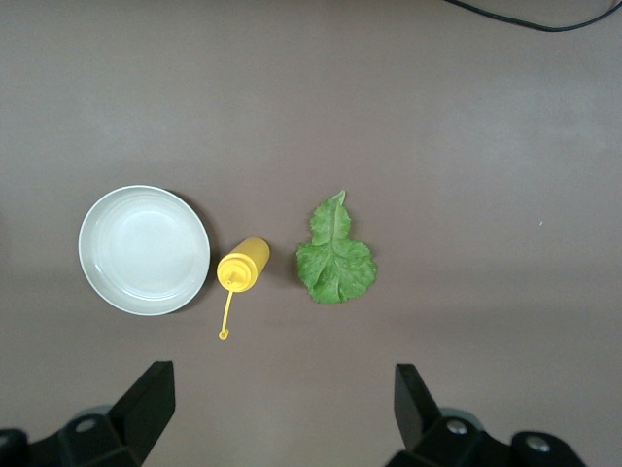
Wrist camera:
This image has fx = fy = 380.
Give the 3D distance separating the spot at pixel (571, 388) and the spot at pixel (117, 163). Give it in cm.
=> 80.1 cm
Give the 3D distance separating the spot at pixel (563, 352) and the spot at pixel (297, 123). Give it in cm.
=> 55.1 cm
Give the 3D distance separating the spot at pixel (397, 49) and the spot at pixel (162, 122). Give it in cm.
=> 35.8 cm
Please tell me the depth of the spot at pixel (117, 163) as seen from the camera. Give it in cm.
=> 56.5 cm
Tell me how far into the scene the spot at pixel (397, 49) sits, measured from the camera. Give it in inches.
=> 21.0 in
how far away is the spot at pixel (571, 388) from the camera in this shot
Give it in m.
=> 0.604 m
